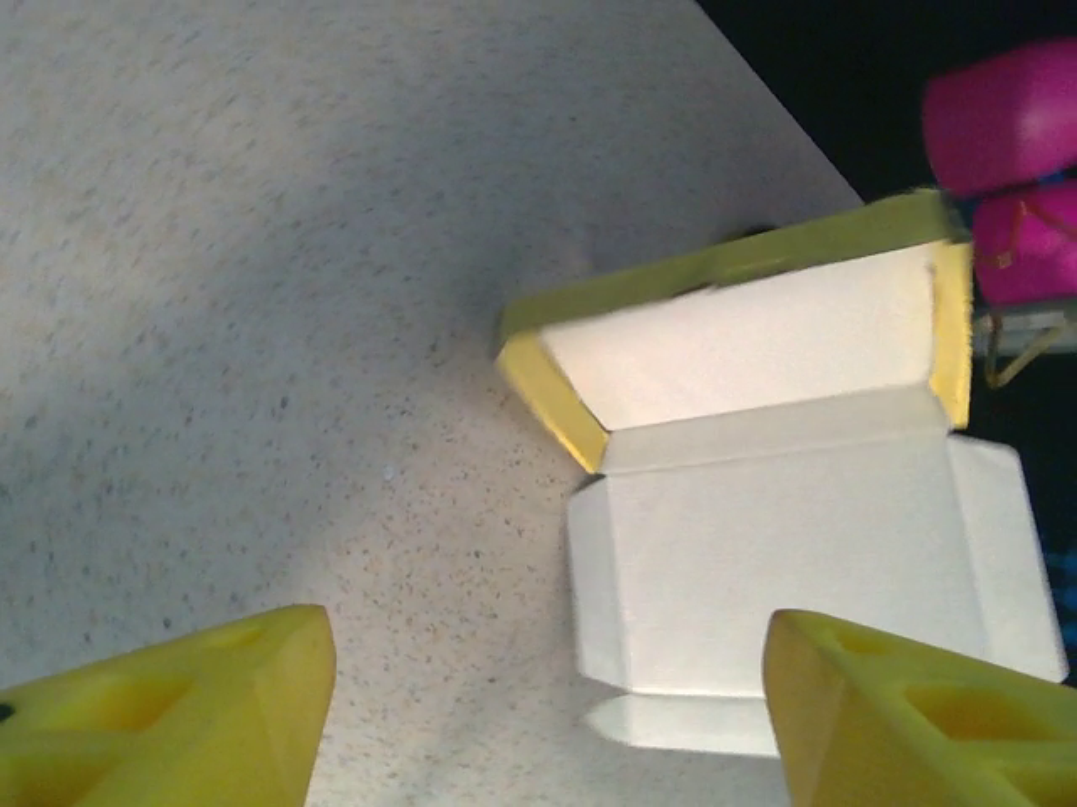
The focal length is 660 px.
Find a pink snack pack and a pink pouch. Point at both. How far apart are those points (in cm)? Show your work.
Pink snack pack: at (1000, 116), depth: about 40.0 cm
Pink pouch: at (1022, 227), depth: about 46.6 cm
Offset in the image plane: about 8.1 cm
Depth offset = 46.6 - 40.0 = 6.6 cm
Total distance = sqrt(offset in the image plane^2 + depth offset^2) = sqrt(8.1^2 + 6.6^2) = 10.4 cm
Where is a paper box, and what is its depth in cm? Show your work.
Position in the image: (761, 394)
Edge pixels: (569, 544), (968, 440)
Size in the image = sqrt((968 - 569)^2 + (544 - 440)^2) = 412 px
Real size: about 22.5 cm
Depth = focal length * real size / size in the image = 660 * 22.5 / 412 = 36.0 cm
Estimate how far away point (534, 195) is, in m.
0.401
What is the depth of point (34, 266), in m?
0.248
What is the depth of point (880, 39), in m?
0.499
